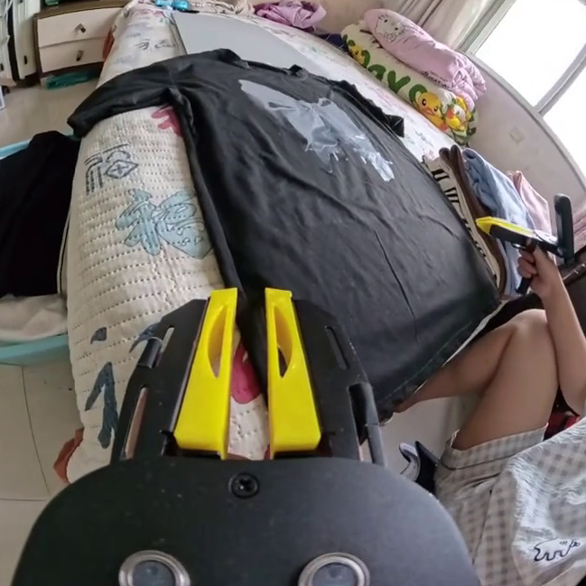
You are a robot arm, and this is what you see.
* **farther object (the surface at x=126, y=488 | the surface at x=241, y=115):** surface at x=241, y=115
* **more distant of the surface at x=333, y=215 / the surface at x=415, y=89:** surface at x=415, y=89
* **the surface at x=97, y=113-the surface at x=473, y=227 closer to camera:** surface at x=97, y=113
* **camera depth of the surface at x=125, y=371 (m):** 0.127
